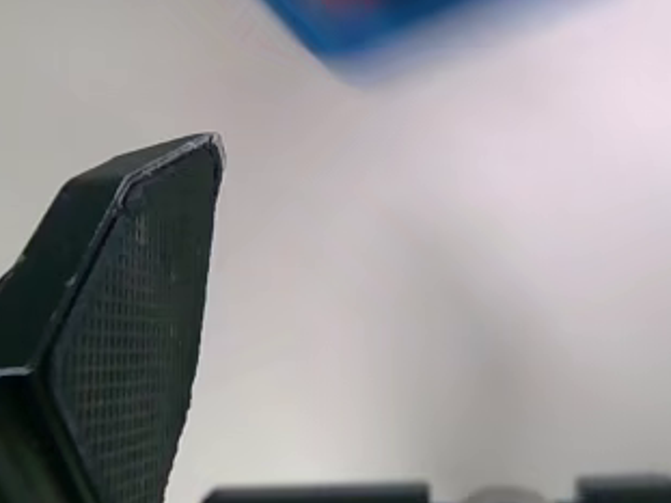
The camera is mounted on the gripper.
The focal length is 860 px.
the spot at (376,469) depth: 185 millimeters
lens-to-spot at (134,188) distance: 79 millimeters
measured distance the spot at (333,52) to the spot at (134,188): 192 millimeters
